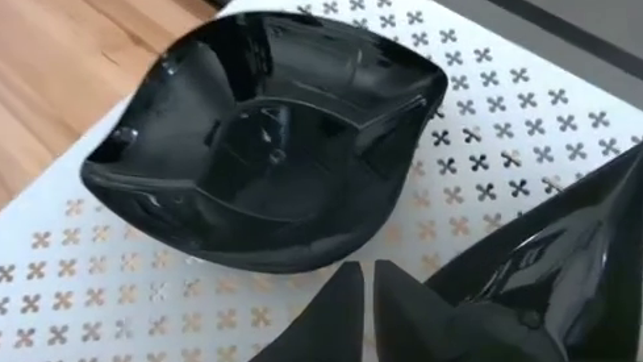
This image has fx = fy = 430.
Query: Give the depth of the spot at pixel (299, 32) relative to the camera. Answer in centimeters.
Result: 14.7 centimeters
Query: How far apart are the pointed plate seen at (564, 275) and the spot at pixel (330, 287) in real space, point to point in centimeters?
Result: 6.0 centimeters
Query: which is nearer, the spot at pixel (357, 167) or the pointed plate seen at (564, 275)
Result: the pointed plate seen at (564, 275)
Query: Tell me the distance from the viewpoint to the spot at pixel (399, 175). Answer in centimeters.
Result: 12.9 centimeters
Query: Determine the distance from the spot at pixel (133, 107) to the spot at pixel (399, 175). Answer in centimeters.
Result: 9.1 centimeters
